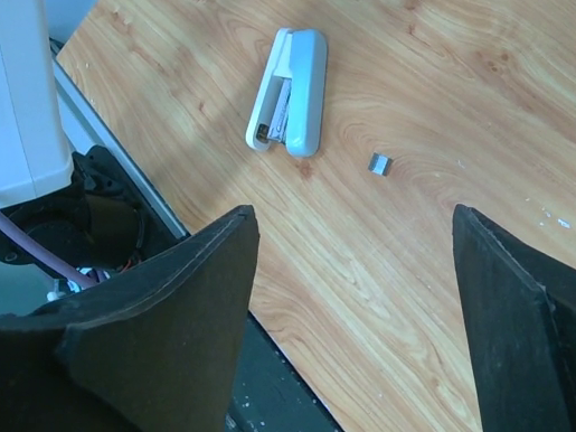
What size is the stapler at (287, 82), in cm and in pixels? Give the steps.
Real size ~ 9.3 cm
Edge pixels: (282, 143), (293, 30)
Size in pixels = sqrt((293 - 282)**2 + (143 - 30)**2) = 114 px
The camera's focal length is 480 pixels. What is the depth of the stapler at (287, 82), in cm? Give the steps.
Distance = focal length * real size / size in pixels = 480 * 9.3 / 114 = 39.2 cm
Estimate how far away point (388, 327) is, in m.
0.345
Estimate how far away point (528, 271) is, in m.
0.091
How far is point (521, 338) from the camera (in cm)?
8.6
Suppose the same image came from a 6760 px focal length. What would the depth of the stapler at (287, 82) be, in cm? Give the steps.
Distance = focal length * real size / size in pixels = 6760 * 9.3 / 114 = 551.5 cm
